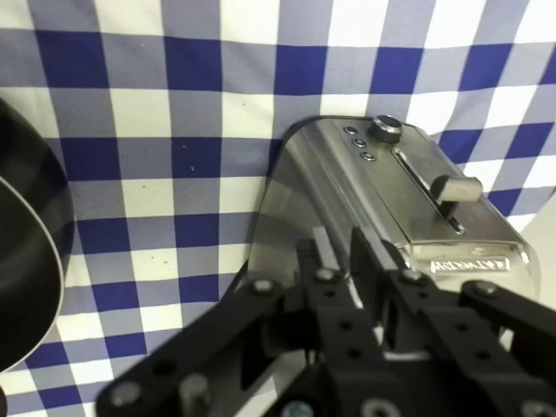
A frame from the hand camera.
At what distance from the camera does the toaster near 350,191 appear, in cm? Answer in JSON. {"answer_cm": 28.1}
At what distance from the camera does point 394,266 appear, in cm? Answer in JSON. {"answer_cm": 14.3}
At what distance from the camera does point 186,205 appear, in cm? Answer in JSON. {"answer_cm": 40.2}
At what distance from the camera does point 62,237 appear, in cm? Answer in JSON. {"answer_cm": 28.8}
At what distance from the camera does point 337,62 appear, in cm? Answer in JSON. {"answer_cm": 35.4}
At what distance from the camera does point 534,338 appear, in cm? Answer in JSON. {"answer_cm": 11.2}
